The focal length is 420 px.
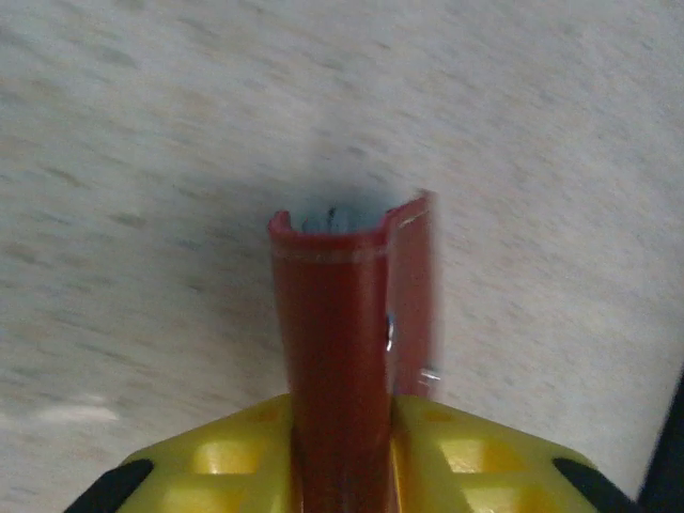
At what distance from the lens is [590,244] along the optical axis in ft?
0.817

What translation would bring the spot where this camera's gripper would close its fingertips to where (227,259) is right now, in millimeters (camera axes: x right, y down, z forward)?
(-34, -35, 26)

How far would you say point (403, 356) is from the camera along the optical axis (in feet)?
0.552

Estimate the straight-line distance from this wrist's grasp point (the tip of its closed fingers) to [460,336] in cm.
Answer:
11.3

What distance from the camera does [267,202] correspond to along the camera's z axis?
122 mm

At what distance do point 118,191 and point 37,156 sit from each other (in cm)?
1.7

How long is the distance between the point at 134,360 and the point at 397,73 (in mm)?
119

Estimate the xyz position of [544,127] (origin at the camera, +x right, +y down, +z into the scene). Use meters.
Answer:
(0.094, -0.062, 0.194)

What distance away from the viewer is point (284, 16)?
11.3 cm

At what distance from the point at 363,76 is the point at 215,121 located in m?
0.051

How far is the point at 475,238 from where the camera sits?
18.3 centimetres

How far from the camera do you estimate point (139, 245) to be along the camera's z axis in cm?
10.4

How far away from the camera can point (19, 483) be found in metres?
0.101

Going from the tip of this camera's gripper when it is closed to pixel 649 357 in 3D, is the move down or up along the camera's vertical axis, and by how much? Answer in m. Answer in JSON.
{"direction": "down", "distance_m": 0.051}

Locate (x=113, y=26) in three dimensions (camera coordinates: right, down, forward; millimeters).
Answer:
(-51, -52, 91)

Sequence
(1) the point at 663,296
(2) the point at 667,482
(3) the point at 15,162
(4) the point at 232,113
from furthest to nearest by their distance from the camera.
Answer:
(2) the point at 667,482 > (1) the point at 663,296 > (4) the point at 232,113 > (3) the point at 15,162

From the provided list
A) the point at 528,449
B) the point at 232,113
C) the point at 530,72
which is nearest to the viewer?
the point at 528,449

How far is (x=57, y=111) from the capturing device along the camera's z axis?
0.292 feet

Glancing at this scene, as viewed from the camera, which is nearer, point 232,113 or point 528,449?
point 528,449

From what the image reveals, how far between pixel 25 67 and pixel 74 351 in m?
0.064

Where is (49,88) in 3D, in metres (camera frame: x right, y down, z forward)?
(-0.062, -0.036, 0.087)

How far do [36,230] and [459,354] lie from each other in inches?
6.61

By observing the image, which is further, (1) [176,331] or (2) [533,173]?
(2) [533,173]

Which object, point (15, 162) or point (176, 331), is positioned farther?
point (176, 331)

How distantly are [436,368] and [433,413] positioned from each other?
0.112m

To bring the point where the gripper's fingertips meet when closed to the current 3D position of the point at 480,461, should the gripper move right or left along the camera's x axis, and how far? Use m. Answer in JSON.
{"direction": "right", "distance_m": 0.022}

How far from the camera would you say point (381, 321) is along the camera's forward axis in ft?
0.236
